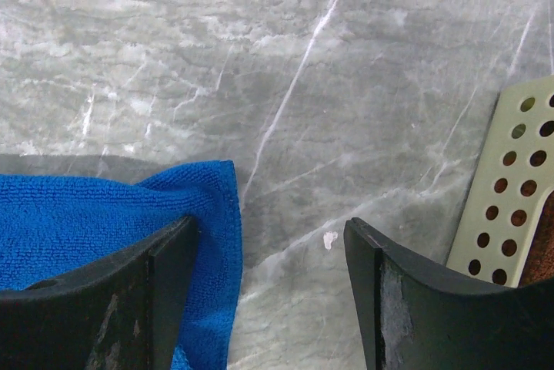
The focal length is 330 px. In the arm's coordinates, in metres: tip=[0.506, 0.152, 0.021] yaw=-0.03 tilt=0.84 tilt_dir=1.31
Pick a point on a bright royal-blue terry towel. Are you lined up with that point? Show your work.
Bright royal-blue terry towel: at (38, 223)
Going straight down, the gripper lands at: (264, 219)
Error right in the image ≈ -0.095 m
Error up in the image ≈ 0.002 m
Image right, in the arm's axes = (cos(yaw), sin(yaw)) = (cos(-0.03), sin(-0.03)) = (1.000, -0.030)
Image up, in the arm's axes = (-sin(yaw), cos(yaw)) = (0.030, 1.000)
Move = error right × image right + error up × image up = -0.095 × (1.000, -0.030) + 0.002 × (0.030, 1.000) = (-0.095, 0.005) m
Target = tip + move = (0.506, 0.152) + (-0.095, 0.005) = (0.411, 0.157) m
Length of the move = √((-0.095)² + 0.005²) = 0.095 m
Lined up (within 0.02 m)? 0.095 ≥ 0.02, so no
